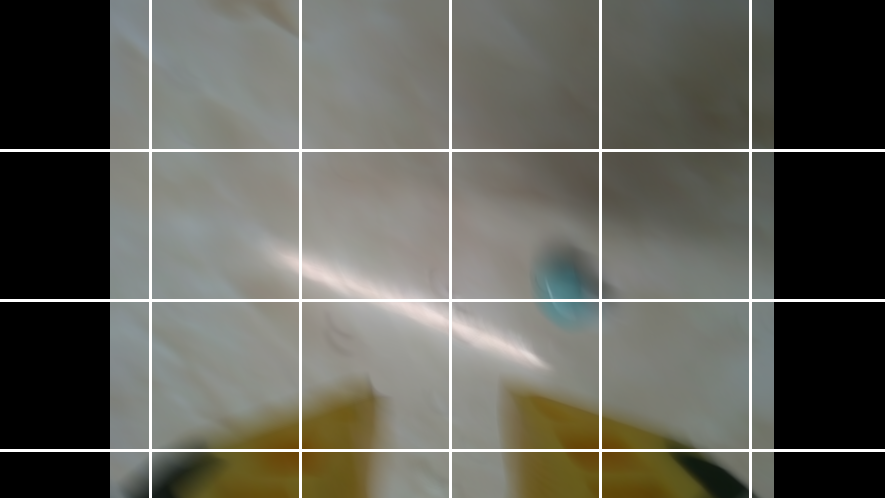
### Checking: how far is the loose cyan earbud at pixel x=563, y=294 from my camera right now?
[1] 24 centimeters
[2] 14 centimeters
[2] 14 centimeters

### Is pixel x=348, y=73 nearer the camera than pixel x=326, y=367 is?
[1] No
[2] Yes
[2] Yes

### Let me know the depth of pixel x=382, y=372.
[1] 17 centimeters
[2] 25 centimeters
[1] 17 centimeters

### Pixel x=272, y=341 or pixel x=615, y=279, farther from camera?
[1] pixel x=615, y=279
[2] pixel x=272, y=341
[2] pixel x=272, y=341

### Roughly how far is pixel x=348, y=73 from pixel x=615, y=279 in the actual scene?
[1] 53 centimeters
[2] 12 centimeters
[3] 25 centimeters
[2] 12 centimeters

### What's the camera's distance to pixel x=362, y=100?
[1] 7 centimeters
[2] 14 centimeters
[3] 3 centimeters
[2] 14 centimeters

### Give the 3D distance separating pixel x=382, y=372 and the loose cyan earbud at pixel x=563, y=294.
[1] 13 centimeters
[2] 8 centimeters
[2] 8 centimeters

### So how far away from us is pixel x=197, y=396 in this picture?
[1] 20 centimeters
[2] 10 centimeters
[1] 20 centimeters

